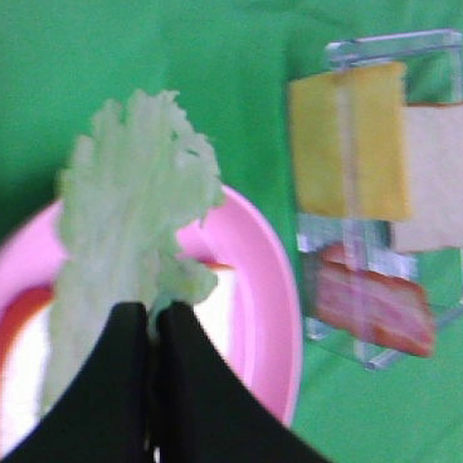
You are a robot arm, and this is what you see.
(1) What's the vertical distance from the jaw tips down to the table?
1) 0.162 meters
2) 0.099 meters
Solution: 1
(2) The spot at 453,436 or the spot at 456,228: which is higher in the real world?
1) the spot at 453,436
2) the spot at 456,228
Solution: 2
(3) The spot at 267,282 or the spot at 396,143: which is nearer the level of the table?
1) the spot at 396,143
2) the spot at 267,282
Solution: 2
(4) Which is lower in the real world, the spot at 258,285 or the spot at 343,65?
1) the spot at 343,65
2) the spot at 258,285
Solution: 2
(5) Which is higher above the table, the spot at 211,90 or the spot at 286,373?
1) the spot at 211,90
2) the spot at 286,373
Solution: 2
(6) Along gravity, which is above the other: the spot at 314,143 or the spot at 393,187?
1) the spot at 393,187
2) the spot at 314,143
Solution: 1
